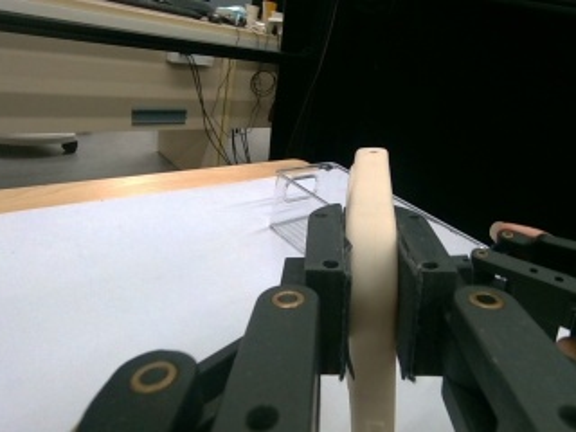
The distance between the lens and the thin case @ (373, 224) is 96 mm.
Looking through the camera, the spot at pixel (202, 36) is about 1489 mm away.
Measured from the camera, the spot at pixel (330, 148) sits behind the spot at pixel (427, 179) by 319 mm.
A straight line from the thin case @ (373, 224) to the spot at pixel (171, 222) would be 388 mm long.
The spot at pixel (171, 222) sits 453 mm from the camera.
In this image, the depth of the spot at pixel (81, 54) is roughly 1316 mm.
Between the spot at pixel (211, 224) and the spot at pixel (222, 274), the more distant from the lens is the spot at pixel (211, 224).
The spot at pixel (81, 54) lies at a distance from the spot at pixel (222, 274) of about 1246 mm.
